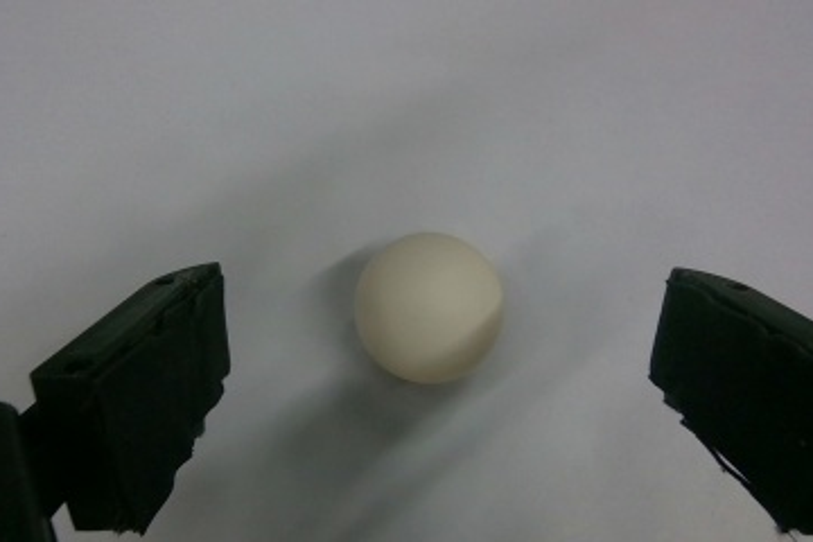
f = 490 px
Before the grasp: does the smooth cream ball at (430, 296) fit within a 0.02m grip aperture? No
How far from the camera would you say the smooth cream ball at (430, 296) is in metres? 0.116m
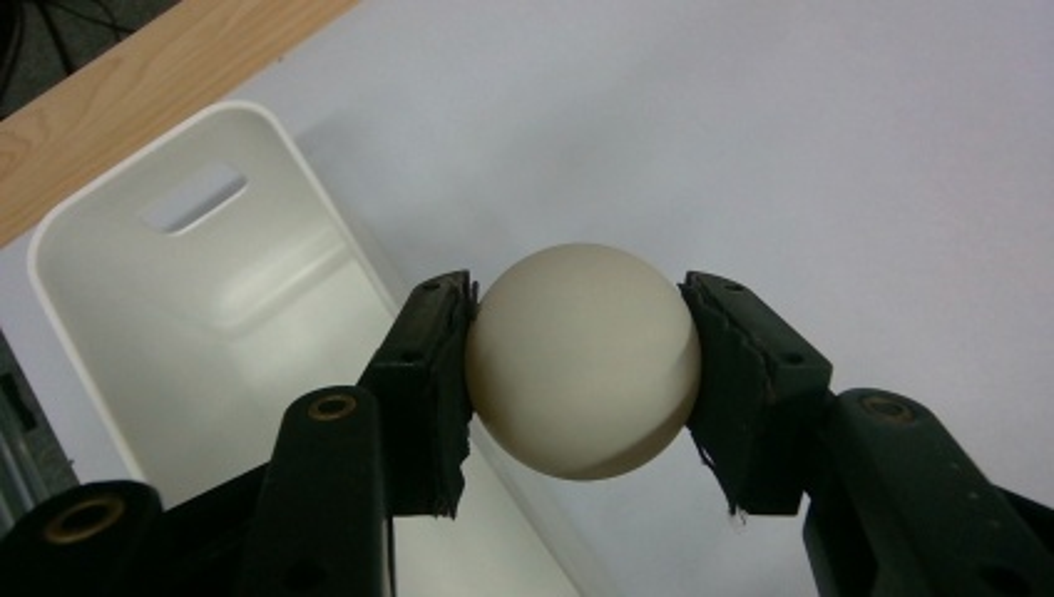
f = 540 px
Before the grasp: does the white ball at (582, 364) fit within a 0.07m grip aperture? Yes
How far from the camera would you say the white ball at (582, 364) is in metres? 0.087m
